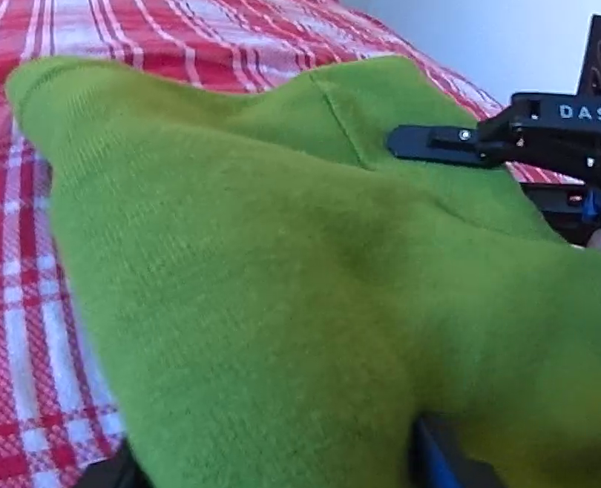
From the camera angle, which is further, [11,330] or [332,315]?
[11,330]

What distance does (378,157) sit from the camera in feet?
0.669

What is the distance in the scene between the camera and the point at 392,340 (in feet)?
0.382

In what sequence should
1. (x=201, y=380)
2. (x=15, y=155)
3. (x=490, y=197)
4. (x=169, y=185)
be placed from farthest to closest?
(x=15, y=155) > (x=490, y=197) > (x=169, y=185) > (x=201, y=380)

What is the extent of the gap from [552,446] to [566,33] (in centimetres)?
156.0

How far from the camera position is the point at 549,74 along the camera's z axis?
1.299 m

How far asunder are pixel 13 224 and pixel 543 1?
167.1 cm

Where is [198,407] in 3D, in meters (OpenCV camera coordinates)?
(-0.021, 0.033, 0.086)

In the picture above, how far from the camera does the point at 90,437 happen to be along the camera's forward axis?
120mm

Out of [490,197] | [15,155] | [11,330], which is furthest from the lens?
[15,155]

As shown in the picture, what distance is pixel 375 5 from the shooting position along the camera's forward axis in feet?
6.374

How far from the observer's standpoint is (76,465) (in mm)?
111

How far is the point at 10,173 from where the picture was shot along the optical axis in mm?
193

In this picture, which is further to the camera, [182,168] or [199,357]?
[182,168]

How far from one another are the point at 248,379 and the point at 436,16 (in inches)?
76.95

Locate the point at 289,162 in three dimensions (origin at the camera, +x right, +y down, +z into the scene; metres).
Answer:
(-0.003, -0.026, 0.140)

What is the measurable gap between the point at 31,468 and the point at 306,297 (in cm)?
9.6

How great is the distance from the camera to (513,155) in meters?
0.178

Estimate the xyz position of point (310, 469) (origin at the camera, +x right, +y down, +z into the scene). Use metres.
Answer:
(0.002, 0.044, 0.081)

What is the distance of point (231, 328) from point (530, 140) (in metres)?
0.147

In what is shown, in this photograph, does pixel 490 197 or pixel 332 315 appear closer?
pixel 332 315

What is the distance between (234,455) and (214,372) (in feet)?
0.058

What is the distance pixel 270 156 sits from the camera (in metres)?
0.138
